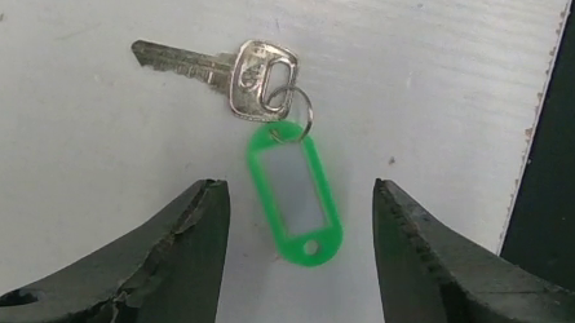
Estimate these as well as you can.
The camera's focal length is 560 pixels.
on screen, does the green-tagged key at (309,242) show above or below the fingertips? Below.
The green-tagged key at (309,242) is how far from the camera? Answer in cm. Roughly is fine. Approximately 18 cm.
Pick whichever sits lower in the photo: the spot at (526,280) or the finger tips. The spot at (526,280).
